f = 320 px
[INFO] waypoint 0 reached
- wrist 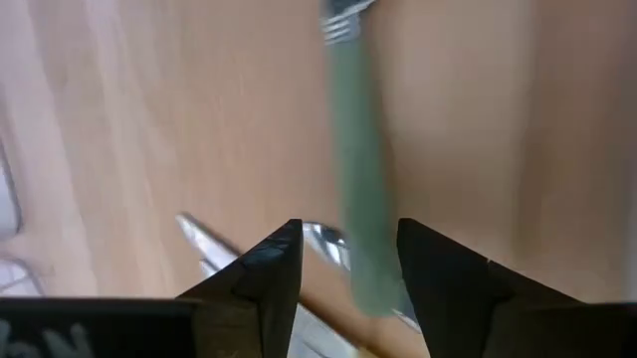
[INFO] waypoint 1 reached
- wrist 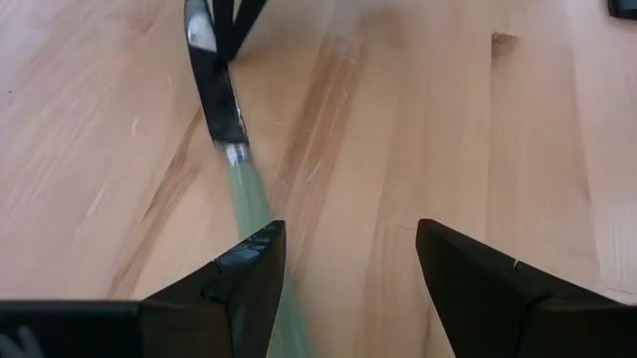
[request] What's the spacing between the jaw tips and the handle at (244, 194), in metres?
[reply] Right now, the handle at (244, 194) is 0.051 metres from the gripper tips.
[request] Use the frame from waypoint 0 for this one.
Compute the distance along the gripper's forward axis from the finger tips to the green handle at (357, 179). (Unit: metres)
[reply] The gripper's remaining advance to be level with the green handle at (357, 179) is 0.015 metres.
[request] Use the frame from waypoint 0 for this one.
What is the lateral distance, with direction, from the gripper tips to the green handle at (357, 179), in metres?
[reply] The left/right displacement of the green handle at (357, 179) relative to the tool tip is 0.003 metres right.
